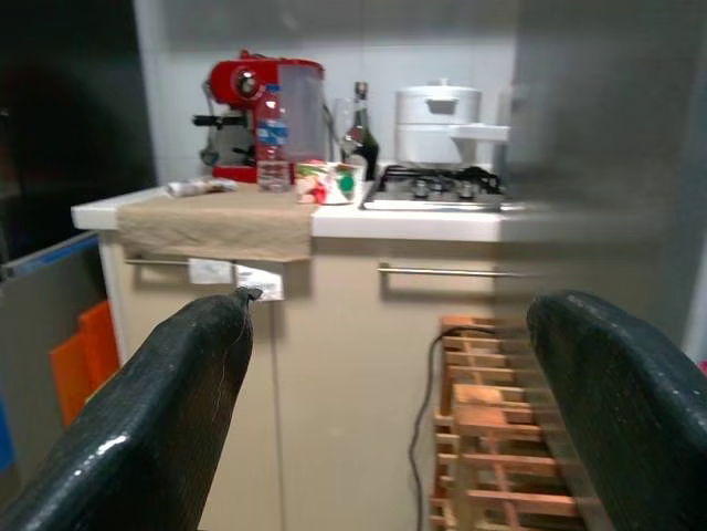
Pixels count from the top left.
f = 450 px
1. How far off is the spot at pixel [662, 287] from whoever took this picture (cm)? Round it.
It's about 25 cm away.
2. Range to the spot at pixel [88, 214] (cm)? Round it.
I'd estimate 72 cm.
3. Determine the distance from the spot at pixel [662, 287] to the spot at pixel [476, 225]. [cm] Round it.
41 cm
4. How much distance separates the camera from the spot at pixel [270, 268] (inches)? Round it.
27 in.
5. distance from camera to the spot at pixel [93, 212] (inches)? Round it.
Roughly 28 in.
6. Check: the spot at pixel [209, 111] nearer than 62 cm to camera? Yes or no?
no
